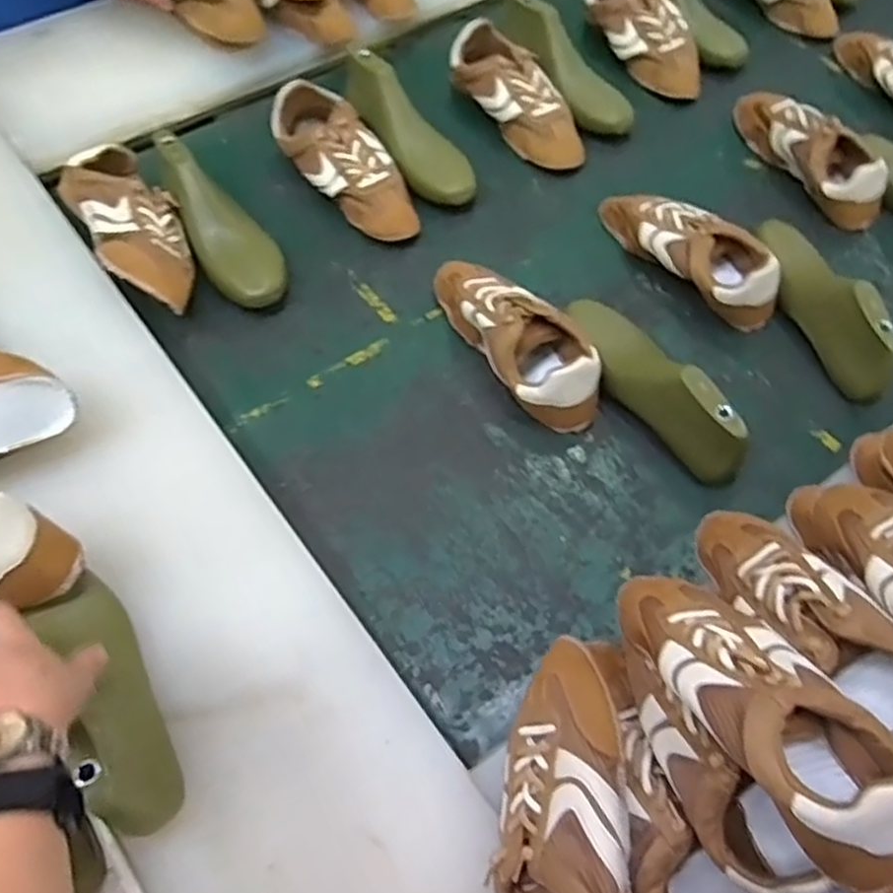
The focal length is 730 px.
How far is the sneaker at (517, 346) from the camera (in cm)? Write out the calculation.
Edge pixels: (448, 261), (590, 425)
True size across the view: about 22.7 cm
Size in the image = sqrt((590 - 448)^2 + (425 - 261)^2) = 217 px
Depth = focal length * true size / size in the image = 730 * 22.7 / 217 = 76.4 cm
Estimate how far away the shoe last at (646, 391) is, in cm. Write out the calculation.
Edge pixels: (573, 301), (741, 465)
True size across the view: about 23.9 cm
Size in the image = sqrt((741 - 573)^2 + (465 - 301)^2) = 235 px
Depth = focal length * true size / size in the image = 730 * 23.9 / 235 = 74.2 cm
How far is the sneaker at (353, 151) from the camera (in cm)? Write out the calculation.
Edge pixels: (283, 86), (410, 240)
True size across the view: about 23.8 cm
Size in the image = sqrt((410 - 283)^2 + (240 - 86)^2) = 200 px
Depth = focal length * true size / size in the image = 730 * 23.8 / 200 = 86.9 cm
